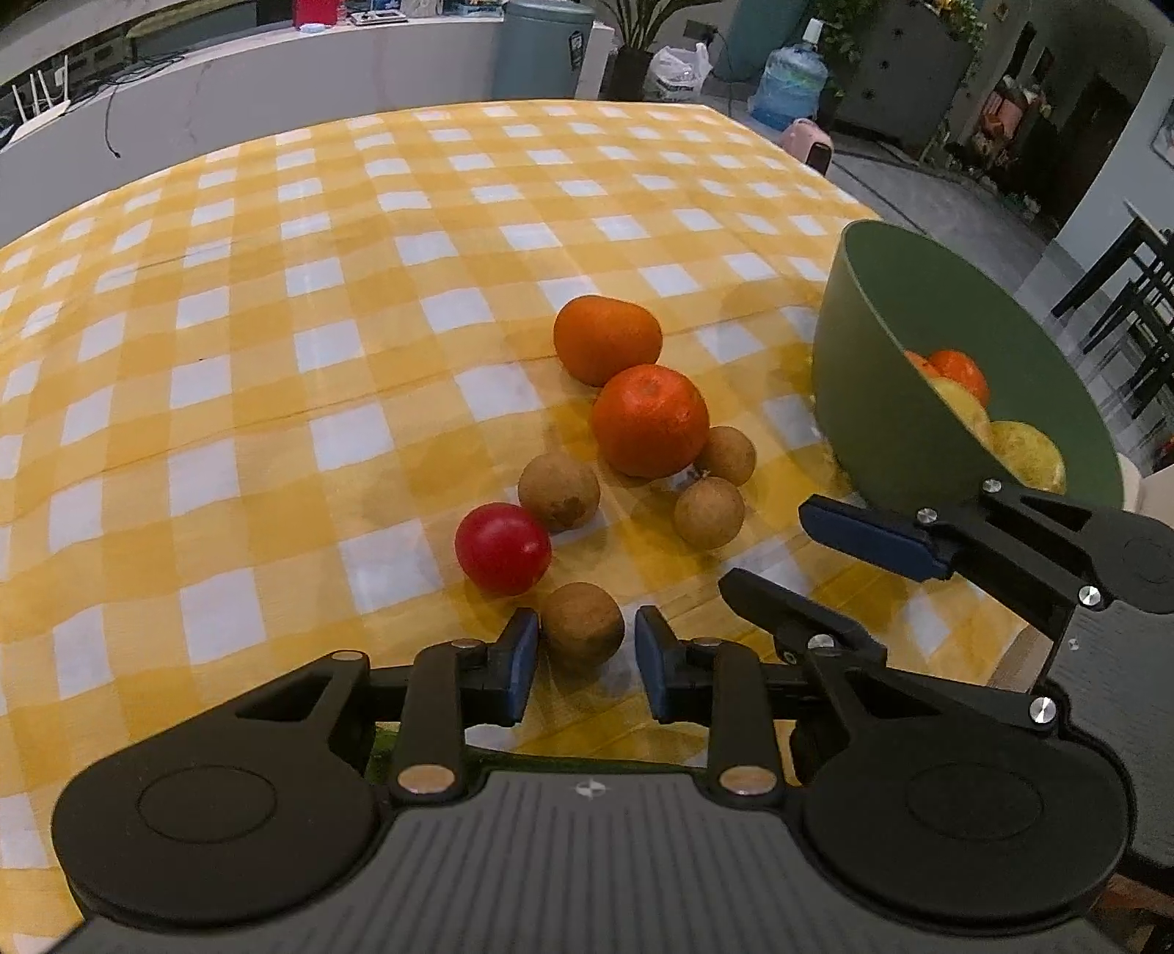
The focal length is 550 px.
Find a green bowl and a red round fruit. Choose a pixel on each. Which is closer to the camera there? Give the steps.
Green bowl: pixel (866, 366), depth: about 18.9 cm
Red round fruit: pixel (503, 549), depth: about 16.5 cm
Depths: 16.5 < 18.9
Closer: red round fruit
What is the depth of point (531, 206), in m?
0.314
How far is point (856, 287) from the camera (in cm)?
18.5
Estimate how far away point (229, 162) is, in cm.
30.0
